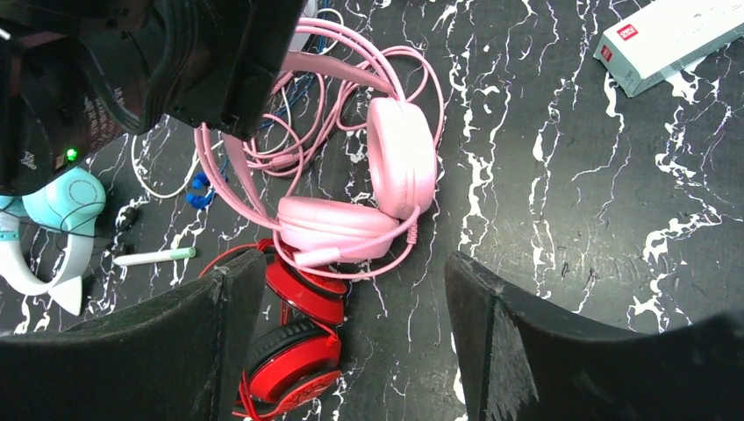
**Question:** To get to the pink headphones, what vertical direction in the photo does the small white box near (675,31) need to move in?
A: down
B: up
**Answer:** A: down

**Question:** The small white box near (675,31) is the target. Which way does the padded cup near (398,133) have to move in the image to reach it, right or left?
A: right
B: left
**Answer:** A: right

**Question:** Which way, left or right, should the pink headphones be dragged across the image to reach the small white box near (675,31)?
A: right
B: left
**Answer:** A: right

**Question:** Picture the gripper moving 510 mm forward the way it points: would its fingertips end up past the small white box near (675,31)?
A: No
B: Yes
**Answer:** B: Yes

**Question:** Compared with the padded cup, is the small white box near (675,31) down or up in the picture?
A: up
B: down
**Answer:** A: up

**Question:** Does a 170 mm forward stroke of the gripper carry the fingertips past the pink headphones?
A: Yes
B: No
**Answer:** A: Yes

